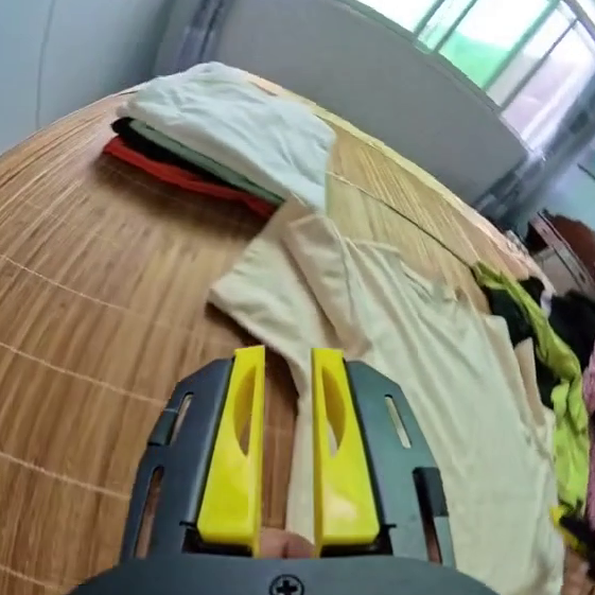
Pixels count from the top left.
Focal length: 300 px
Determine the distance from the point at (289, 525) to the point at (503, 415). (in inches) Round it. ~19 in.
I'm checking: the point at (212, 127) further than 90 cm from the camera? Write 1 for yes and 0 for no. 0
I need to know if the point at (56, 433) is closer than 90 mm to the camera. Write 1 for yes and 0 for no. 0
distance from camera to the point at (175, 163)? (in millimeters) ~404 mm.
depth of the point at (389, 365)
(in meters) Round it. ~0.38 m.
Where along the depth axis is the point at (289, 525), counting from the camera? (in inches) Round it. ~8 in.
